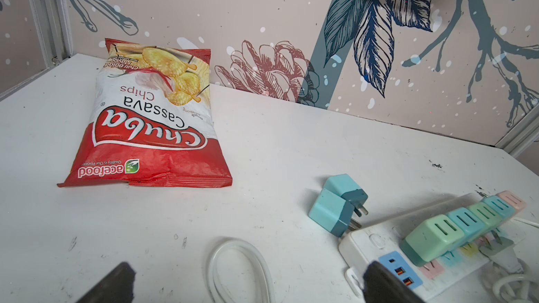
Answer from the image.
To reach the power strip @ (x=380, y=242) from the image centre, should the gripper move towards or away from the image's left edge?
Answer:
away from
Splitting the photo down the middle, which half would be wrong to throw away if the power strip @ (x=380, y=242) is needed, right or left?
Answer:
right
